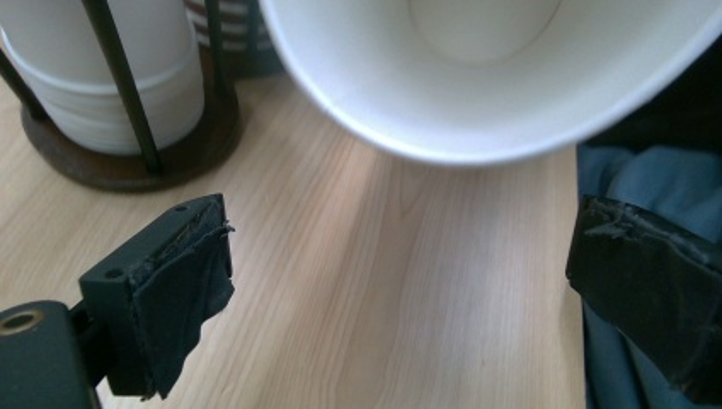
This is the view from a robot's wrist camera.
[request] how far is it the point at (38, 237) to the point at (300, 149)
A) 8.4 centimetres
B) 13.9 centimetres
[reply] B
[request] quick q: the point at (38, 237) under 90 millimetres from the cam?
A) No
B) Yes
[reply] A
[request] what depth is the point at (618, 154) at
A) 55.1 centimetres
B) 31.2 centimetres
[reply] B
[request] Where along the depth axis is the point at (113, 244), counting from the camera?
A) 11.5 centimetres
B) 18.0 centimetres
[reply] B
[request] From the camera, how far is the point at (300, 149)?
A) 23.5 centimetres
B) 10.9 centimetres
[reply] A
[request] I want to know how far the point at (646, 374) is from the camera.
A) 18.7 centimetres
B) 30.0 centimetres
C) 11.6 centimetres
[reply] A
